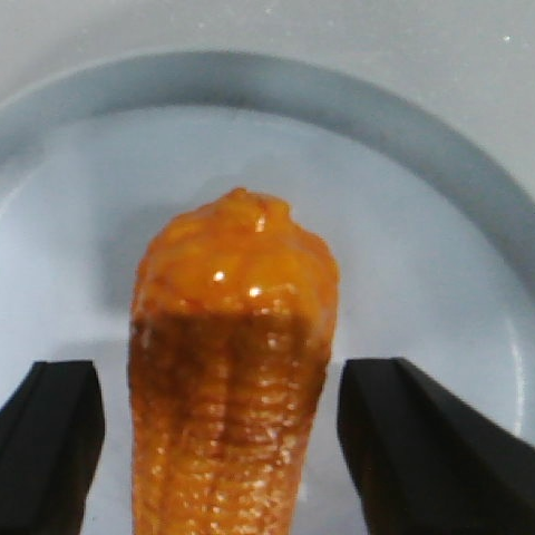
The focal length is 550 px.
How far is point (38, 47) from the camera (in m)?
0.13
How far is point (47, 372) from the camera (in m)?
0.11
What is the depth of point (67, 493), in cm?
8.8
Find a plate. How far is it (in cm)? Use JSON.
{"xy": [26, 233], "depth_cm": 14.6}
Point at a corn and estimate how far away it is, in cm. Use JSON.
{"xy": [234, 307], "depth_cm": 10.3}
